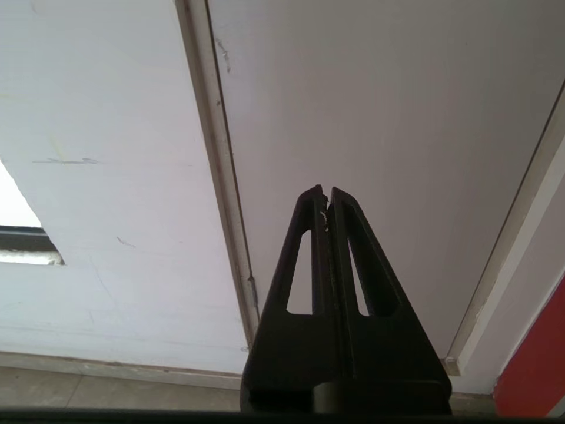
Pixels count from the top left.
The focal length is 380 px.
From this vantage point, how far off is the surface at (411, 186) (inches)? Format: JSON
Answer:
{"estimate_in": 24.6}
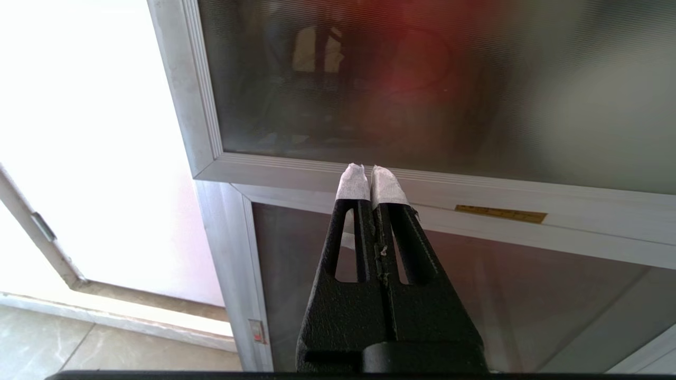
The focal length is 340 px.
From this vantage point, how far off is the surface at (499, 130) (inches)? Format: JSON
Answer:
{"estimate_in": 13.2}
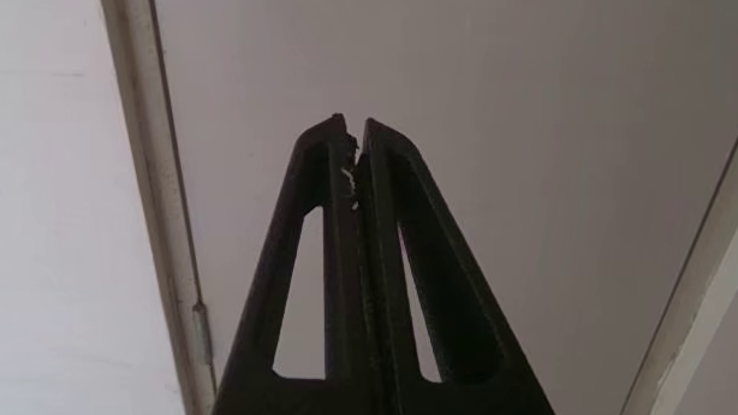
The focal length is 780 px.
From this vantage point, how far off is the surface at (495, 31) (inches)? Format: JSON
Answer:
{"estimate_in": 23.6}
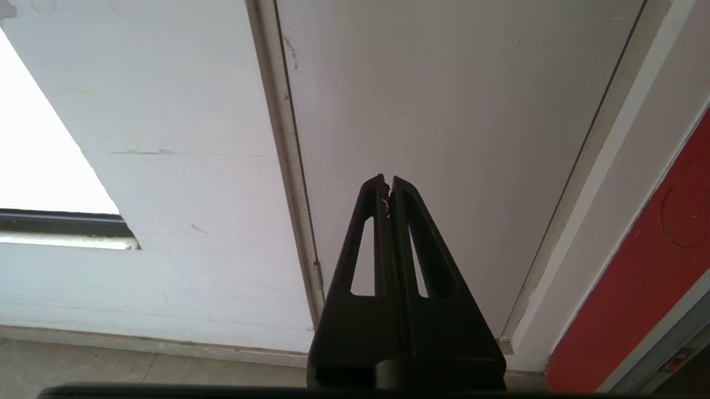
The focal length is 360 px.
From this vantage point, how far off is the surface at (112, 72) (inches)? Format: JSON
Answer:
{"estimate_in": 23.0}
